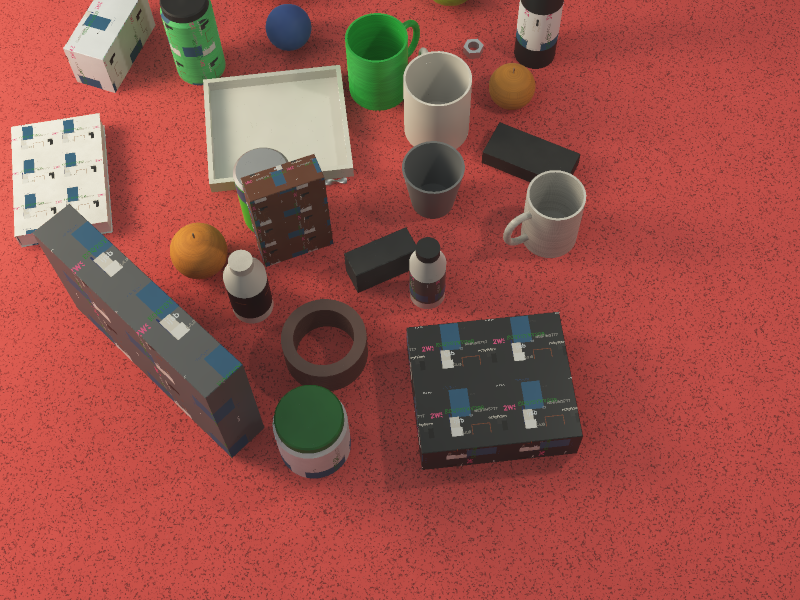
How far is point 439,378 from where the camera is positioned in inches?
53.53

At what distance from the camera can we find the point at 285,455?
1.32 metres

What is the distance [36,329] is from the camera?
1.47 metres

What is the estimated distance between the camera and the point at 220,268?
1.47 m

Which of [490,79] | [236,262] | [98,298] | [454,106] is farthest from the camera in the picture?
[490,79]

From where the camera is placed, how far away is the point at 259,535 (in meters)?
1.34

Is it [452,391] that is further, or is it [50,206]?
[50,206]

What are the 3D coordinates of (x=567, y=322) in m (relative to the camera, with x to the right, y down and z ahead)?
(0.216, 0.029, 1.458)

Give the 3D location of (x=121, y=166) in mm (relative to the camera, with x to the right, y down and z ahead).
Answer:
(-389, -186, 1579)

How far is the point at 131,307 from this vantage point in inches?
49.58

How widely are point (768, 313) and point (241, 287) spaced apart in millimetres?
675

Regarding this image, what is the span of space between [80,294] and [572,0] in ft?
2.80

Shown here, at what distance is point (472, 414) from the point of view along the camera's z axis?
1.34 meters

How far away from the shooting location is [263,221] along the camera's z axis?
1404mm

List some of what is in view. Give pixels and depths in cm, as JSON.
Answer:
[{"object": "box", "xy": [108, 41], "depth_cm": 158.4}, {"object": "jar", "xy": [312, 431], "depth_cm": 129.1}]

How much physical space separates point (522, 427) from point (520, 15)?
0.60 m

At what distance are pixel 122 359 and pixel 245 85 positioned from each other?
449 millimetres

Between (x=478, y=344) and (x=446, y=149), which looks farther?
(x=446, y=149)
